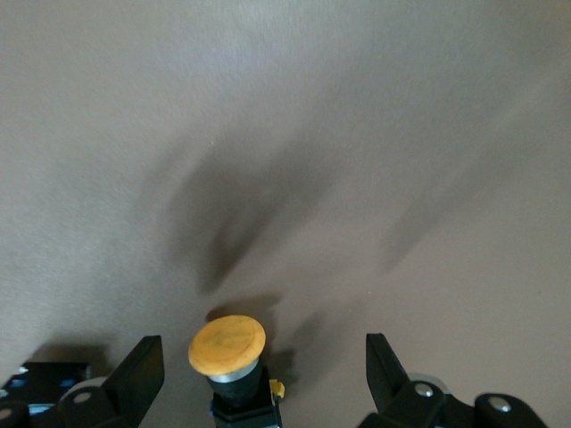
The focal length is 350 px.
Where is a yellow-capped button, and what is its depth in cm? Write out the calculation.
Pixel: (228, 343)
Edge pixels: (189, 357), (264, 332)
Size in the image = √((264 - 189)² + (357 - 332)²) = 79 px
Real size ≈ 3.9 cm
Depth = focal length × real size / size in the image = 350 × 3.9 / 79 = 17.3 cm
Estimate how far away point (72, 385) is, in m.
0.176
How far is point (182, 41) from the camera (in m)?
0.146
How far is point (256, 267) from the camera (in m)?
0.184
